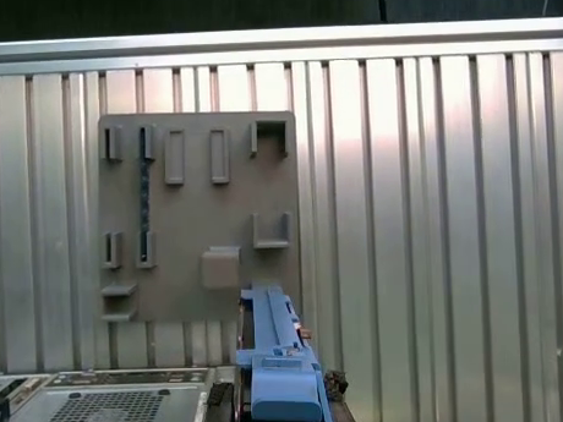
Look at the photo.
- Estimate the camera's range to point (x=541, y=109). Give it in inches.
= 21.0
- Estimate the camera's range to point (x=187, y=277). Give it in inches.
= 19.7
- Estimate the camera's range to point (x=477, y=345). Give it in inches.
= 21.0
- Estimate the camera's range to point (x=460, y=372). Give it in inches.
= 21.0
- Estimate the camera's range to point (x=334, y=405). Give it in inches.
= 5.5
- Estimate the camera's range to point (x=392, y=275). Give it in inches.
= 20.7
